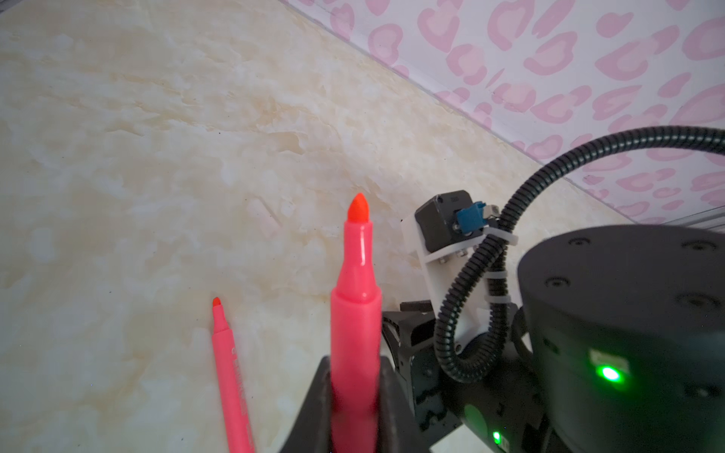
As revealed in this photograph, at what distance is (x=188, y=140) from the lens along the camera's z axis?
25.2 cm

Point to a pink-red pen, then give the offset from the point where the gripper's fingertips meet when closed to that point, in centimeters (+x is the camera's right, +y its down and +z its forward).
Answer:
[355, 306], offset (0.1, -3.0, -2.3)

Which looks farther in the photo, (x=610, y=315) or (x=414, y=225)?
(x=414, y=225)

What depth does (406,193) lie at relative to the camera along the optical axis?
0.340 meters

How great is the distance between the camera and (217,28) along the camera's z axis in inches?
12.47

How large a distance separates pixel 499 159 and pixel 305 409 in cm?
50.6

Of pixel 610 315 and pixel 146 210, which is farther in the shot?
pixel 146 210

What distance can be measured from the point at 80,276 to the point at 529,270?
0.918ft

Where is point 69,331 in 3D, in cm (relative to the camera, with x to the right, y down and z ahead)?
(-19.4, 6.7, 17.3)

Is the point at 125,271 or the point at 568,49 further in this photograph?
the point at 568,49

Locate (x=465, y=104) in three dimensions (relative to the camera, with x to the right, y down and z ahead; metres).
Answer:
(0.215, -0.216, 0.483)

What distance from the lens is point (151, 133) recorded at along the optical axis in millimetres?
241

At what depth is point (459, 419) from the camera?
0.159 m

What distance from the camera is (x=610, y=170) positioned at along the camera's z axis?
53.4 centimetres

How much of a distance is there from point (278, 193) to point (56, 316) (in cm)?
18.1

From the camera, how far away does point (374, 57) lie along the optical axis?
0.429 metres

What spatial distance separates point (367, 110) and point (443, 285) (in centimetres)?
28.4

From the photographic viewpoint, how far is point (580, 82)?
0.417m
